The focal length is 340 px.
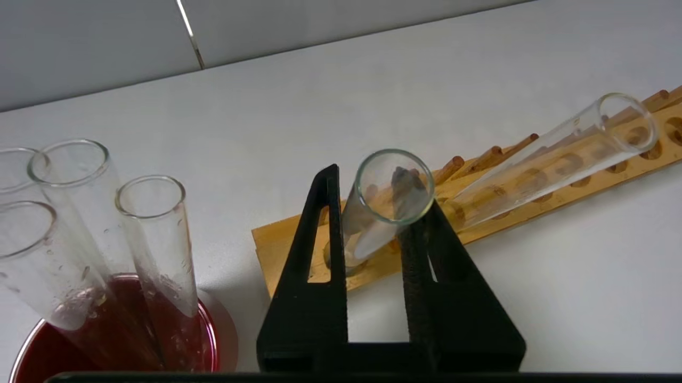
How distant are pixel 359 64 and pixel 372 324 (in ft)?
0.739

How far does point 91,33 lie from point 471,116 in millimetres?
305

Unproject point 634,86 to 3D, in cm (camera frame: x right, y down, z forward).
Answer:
(30.3, -10.5, 34.7)

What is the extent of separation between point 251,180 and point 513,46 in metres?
0.294

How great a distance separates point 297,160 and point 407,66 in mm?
143

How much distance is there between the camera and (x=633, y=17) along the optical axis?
1.260 feet

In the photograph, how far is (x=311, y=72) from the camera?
0.310 metres

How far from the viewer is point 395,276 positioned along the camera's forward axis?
255 millimetres

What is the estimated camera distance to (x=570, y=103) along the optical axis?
0.330 metres

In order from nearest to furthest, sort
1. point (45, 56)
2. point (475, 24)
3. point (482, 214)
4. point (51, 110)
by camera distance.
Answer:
point (482, 214)
point (45, 56)
point (51, 110)
point (475, 24)

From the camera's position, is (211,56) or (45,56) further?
(211,56)

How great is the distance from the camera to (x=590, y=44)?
14.22 inches

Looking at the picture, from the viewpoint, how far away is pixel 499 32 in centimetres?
35.2

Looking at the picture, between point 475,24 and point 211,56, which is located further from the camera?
point 475,24

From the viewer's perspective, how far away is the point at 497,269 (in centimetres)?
26.6

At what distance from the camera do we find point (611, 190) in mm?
303

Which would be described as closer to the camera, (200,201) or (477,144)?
(200,201)

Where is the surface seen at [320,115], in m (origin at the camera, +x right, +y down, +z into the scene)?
(-0.015, -0.063, 0.295)

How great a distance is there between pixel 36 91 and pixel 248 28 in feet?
0.559

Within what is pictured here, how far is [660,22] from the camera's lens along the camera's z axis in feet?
1.269

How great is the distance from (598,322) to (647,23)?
0.346 m

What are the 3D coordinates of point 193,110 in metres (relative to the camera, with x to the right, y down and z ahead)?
(-0.119, -0.065, 0.284)

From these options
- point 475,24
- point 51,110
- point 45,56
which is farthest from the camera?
point 475,24
